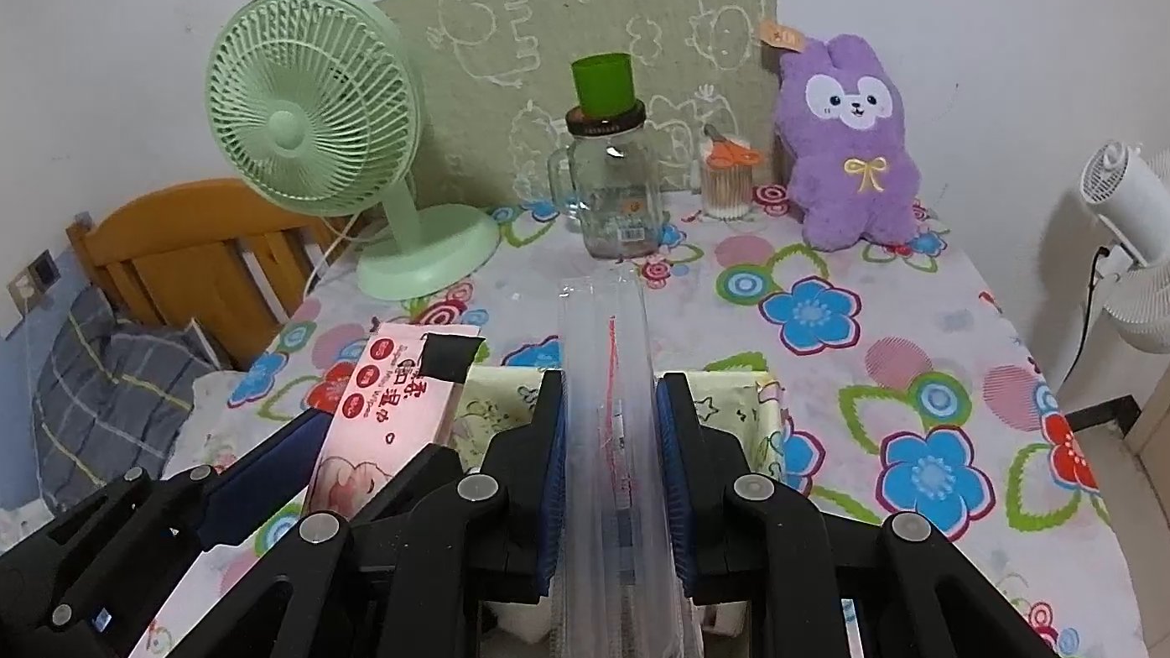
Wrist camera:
What would you say the width of the green lid is? I need it in cm.
4.8 centimeters
If you measured from the camera, would the green desk fan or the purple plush rabbit be closer?
The green desk fan
